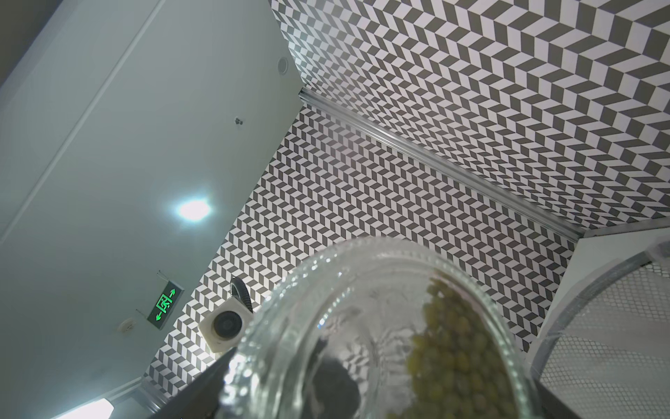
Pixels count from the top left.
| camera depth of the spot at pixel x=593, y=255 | 21.4 in |
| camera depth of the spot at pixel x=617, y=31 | 10.3 in |
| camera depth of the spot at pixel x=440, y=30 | 14.7 in |
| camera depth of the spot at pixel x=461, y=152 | 25.3 in |
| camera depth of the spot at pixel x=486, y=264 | 25.6 in |
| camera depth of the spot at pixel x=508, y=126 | 18.8 in |
